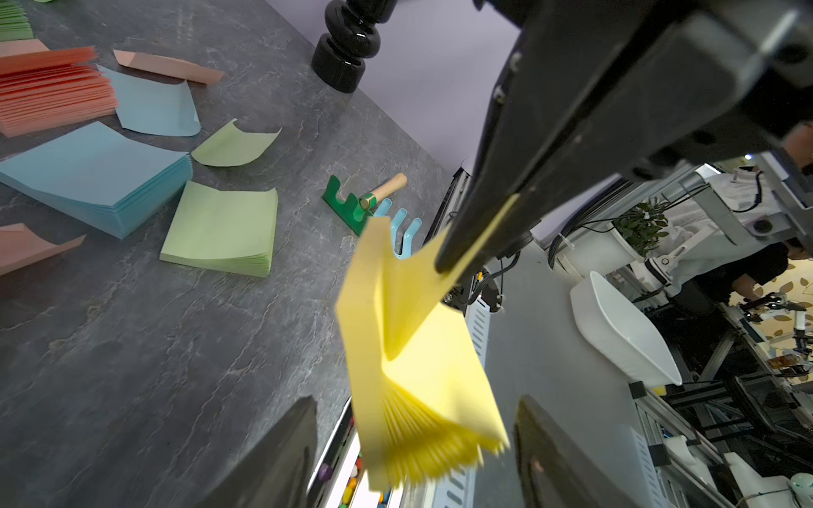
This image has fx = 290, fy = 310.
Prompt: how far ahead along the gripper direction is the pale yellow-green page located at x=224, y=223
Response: 0.170 m

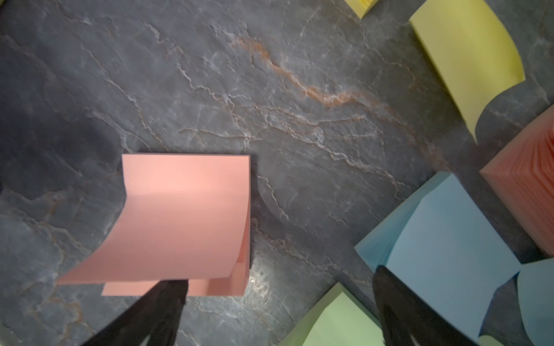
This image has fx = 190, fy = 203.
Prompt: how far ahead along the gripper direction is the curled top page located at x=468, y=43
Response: 0.082 m

